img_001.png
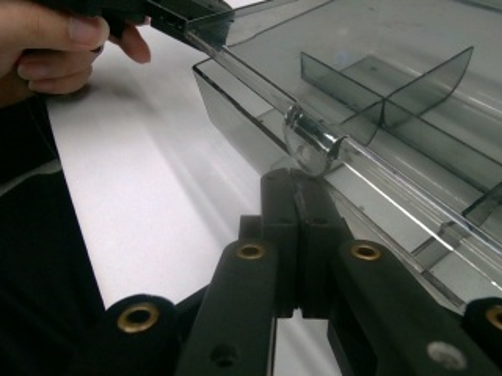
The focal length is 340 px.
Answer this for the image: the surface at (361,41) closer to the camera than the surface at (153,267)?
No
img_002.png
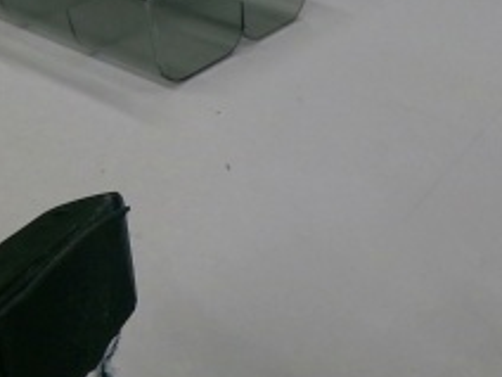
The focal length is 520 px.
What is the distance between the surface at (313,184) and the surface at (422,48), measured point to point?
Approx. 13.9 centimetres
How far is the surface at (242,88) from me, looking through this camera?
Approx. 25.5 centimetres
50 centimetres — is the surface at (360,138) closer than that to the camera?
Yes
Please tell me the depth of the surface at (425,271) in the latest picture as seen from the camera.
Approx. 15.9 centimetres
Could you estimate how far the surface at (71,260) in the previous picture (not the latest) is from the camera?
Approx. 25.9 centimetres
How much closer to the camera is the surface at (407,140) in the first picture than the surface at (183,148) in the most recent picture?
5.7 centimetres
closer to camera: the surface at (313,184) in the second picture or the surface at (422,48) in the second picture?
The surface at (313,184) in the second picture
